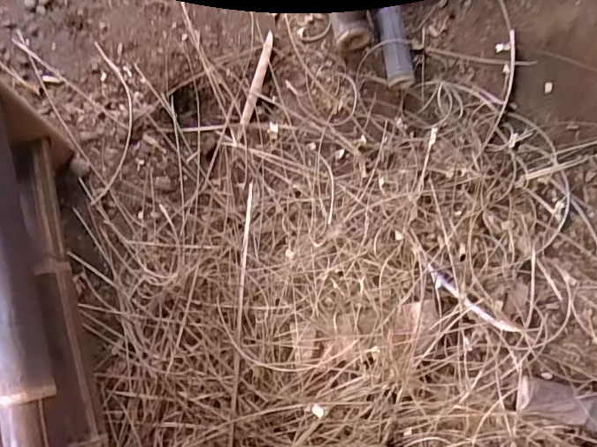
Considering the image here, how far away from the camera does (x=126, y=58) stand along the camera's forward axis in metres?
1.106

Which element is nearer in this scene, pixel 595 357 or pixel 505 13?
pixel 595 357

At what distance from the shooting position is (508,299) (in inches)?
39.23

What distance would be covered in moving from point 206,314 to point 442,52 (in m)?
0.774

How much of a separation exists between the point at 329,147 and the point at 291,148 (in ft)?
0.270

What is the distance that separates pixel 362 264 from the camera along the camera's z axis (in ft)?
3.309

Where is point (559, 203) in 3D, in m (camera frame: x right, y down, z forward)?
(0.556, -0.042, 1.035)

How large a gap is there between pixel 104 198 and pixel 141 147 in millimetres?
133

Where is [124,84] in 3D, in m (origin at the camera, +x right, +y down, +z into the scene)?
(-0.382, -0.306, 1.092)

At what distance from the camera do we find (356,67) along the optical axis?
110.1 centimetres

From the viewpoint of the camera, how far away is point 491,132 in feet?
3.494

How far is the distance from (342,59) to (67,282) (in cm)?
72.9

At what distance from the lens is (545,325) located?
98.4 cm

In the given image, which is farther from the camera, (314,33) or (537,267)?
(314,33)

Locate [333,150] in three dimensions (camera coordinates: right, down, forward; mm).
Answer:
(76, -157, 1056)

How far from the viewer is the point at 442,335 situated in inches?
37.95

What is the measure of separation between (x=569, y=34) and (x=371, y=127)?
50.5cm

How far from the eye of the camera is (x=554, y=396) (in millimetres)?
930

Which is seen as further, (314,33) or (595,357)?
(314,33)

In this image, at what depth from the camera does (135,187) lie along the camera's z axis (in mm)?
1050

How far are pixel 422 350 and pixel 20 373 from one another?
66.7 centimetres
